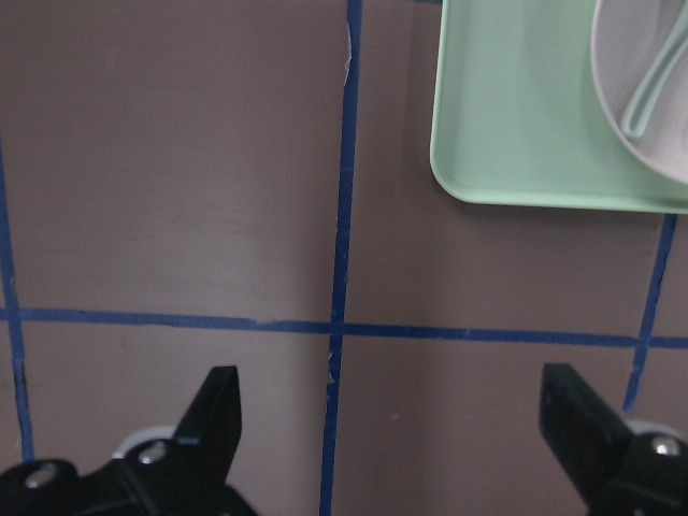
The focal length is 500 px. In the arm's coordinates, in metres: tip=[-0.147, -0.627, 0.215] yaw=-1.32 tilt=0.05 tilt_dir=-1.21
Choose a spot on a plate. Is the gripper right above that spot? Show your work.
Plate: at (631, 29)
Where the gripper would land: (359, 252)
Offset right in the picture ≈ 0.180 m
Offset up in the picture ≈ 0.147 m
Picture right, in the arm's axes = (cos(yaw), sin(yaw)) = (cos(-1.32), sin(-1.32)) = (0.248, -0.969)
Picture up, in the arm's axes = (-sin(yaw), cos(yaw)) = (0.969, 0.248)
Move = offset right × picture right + offset up × picture up = 0.180 × (0.248, -0.969) + 0.147 × (0.969, 0.248) = (0.187, -0.138) m
New position = tip + move = (-0.147, -0.627) + (0.187, -0.138) = (0.040, -0.765) m
Length of the move = √(0.187² + (-0.138)²) = 0.232 m
Lined up (within 0.02 m)? 0.232 ≥ 0.02, so no
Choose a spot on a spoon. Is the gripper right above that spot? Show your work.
Spoon: at (636, 115)
Where the gripper would land: (359, 252)
Offset right in the picture ≈ 0.188 m
Offset up in the picture ≈ 0.092 m
Picture right, in the arm's axes = (cos(yaw), sin(yaw)) = (cos(-1.32), sin(-1.32)) = (0.248, -0.969)
Picture up, in the arm's axes = (-sin(yaw), cos(yaw)) = (0.969, 0.248)
Move = offset right × picture right + offset up × picture up = 0.188 × (0.248, -0.969) + 0.092 × (0.969, 0.248) = (0.136, -0.159) m
New position = tip + move = (-0.147, -0.627) + (0.136, -0.159) = (-0.011, -0.786) m
Length of the move = √(0.136² + (-0.159)²) = 0.209 m
Lined up (within 0.02 m)? 0.209 ≥ 0.02, so no
